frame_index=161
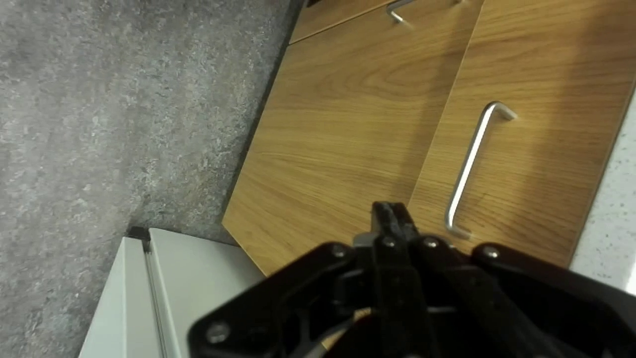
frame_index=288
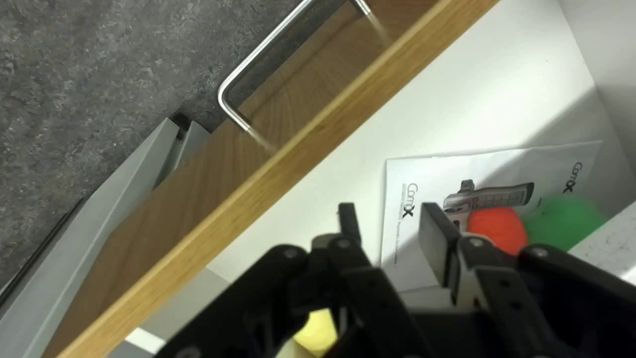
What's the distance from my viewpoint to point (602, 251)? 21.4 cm
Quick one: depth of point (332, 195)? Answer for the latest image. 31.5 cm
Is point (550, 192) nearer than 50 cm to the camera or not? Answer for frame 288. Yes
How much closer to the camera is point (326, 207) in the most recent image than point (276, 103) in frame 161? 49.3 cm
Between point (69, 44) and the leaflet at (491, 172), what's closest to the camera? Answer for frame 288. The leaflet at (491, 172)
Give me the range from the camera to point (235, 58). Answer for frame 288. 94.5 cm
